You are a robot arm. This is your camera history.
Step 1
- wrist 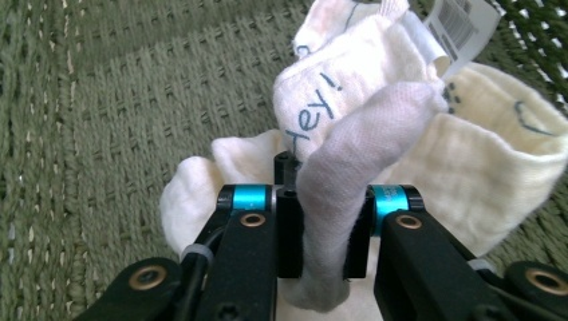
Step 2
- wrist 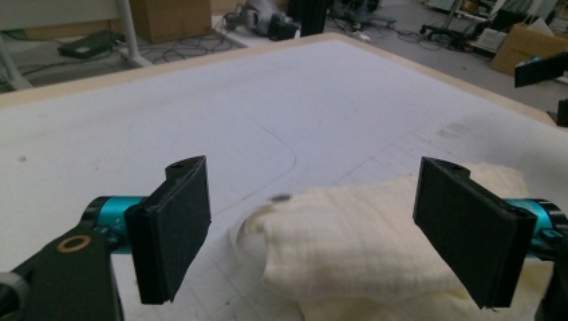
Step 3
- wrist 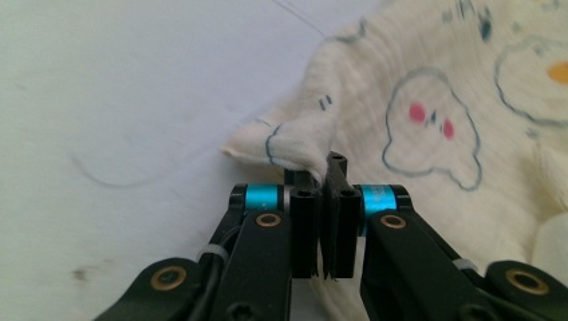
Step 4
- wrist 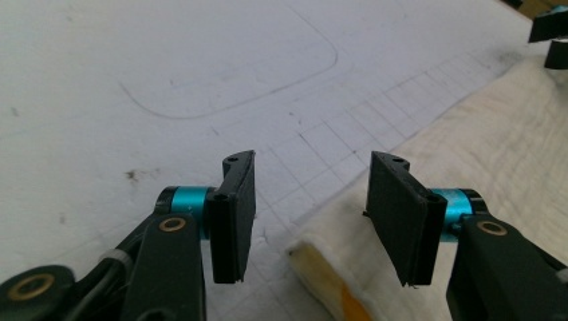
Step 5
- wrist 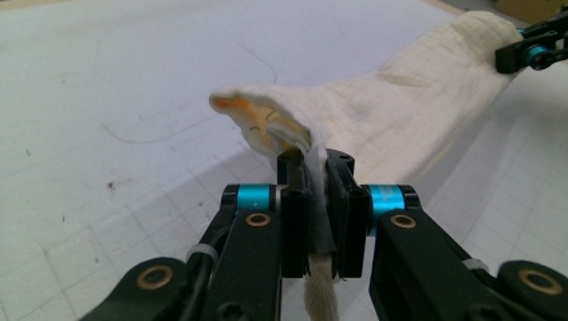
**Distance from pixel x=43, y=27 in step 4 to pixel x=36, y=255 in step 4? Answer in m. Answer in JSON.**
{"result_m": 0.126}

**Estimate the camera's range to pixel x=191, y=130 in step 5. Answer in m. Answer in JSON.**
{"result_m": 0.200}

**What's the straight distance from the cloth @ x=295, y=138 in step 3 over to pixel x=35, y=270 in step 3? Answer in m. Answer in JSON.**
{"result_m": 0.103}

